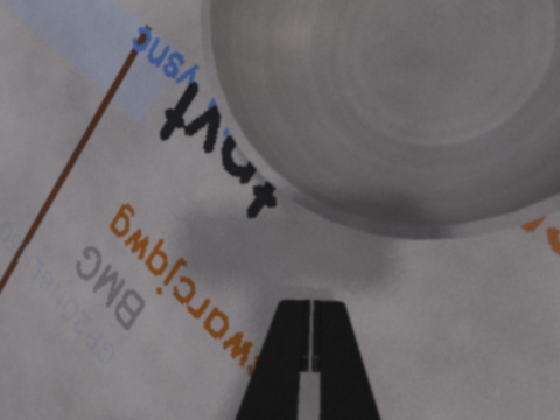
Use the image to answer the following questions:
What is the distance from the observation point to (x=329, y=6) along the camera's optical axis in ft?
0.45

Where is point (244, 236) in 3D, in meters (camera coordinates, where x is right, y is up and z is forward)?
(-0.013, -0.009, 0.159)

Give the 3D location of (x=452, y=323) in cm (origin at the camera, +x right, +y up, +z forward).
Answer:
(5.2, -3.4, 12.7)

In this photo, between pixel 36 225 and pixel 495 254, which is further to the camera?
pixel 36 225

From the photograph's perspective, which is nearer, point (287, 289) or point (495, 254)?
point (495, 254)

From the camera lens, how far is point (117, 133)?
0.608 ft

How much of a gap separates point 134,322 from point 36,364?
60 millimetres

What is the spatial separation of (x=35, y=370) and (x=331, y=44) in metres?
0.19

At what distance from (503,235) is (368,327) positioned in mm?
50

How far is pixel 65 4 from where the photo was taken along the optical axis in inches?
7.85

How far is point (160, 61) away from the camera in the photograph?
17.6cm

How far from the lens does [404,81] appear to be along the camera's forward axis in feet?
0.43

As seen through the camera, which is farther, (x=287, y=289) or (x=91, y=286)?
(x=91, y=286)

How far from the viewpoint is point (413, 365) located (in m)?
0.13

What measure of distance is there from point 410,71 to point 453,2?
0.02 m

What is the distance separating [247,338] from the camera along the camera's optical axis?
6.19 inches

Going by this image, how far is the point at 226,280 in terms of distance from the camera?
161mm
